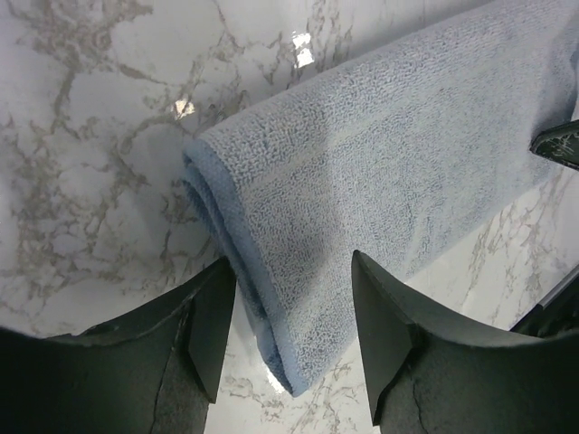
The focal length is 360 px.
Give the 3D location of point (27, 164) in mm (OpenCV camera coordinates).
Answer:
(-78, -16, 103)

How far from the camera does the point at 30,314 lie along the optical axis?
11.6 centimetres

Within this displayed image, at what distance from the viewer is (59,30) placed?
9.8 cm

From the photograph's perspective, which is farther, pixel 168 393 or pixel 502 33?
pixel 502 33

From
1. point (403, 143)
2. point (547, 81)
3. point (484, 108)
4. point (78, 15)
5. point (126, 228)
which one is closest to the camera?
point (78, 15)

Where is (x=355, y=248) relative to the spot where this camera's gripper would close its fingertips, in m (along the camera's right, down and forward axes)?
(0.030, -0.005, 0.017)

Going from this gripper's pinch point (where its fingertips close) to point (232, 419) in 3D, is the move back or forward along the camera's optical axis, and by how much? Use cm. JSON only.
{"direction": "forward", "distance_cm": 3.5}

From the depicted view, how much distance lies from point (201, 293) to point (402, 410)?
5.9cm

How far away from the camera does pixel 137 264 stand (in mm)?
130

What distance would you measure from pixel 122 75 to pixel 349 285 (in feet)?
0.417

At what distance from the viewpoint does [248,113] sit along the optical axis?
0.389 ft

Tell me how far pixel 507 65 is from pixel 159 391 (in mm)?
220

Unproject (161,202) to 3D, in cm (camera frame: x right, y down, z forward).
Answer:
(-4.8, -0.6, 12.8)

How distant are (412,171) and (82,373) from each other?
15.9 centimetres

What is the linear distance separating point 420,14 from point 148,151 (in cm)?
14.2

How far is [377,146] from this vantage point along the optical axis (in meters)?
0.153

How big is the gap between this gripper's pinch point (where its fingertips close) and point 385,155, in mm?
64

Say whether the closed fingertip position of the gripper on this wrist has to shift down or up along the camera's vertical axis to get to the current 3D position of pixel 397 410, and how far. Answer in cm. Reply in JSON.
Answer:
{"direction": "down", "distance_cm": 2.7}

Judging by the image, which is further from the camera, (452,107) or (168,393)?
(452,107)

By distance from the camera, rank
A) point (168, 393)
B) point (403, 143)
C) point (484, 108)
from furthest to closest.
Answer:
point (484, 108), point (403, 143), point (168, 393)

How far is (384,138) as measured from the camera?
15.4 cm

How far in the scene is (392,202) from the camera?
172 millimetres

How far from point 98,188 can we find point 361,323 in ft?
0.331

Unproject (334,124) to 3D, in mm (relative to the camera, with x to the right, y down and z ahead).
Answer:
(15, -35, 132)

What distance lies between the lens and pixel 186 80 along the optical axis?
120 mm

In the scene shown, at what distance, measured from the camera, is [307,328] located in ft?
0.508

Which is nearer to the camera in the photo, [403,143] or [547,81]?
[403,143]
